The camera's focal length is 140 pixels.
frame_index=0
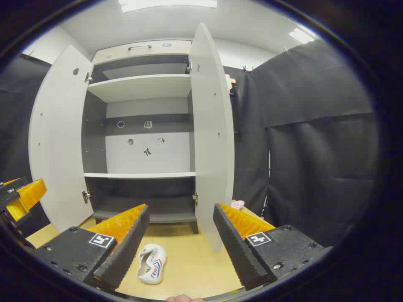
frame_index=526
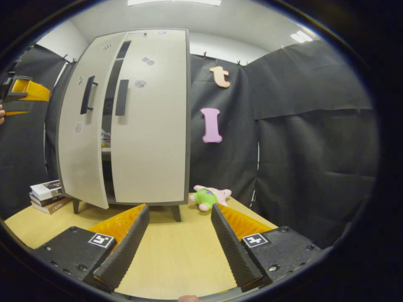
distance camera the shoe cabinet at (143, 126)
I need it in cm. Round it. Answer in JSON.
{"value_cm": 34}
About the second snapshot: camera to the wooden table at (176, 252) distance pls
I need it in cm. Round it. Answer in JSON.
{"value_cm": 27}
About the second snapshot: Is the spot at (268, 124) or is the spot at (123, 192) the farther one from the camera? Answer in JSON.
{"value": "spot at (268, 124)"}
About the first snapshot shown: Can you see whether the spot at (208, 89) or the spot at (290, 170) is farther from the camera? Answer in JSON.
{"value": "spot at (290, 170)"}
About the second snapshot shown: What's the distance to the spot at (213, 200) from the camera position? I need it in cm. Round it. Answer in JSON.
{"value_cm": 53}
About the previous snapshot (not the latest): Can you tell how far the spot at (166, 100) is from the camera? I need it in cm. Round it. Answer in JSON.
{"value_cm": 62}
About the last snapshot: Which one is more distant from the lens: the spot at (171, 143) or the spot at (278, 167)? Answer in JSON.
{"value": "spot at (278, 167)"}
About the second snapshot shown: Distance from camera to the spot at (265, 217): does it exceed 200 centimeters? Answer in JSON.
{"value": false}
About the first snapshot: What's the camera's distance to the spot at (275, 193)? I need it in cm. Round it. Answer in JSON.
{"value_cm": 89}
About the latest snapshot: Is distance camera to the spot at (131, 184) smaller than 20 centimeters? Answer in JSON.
{"value": false}
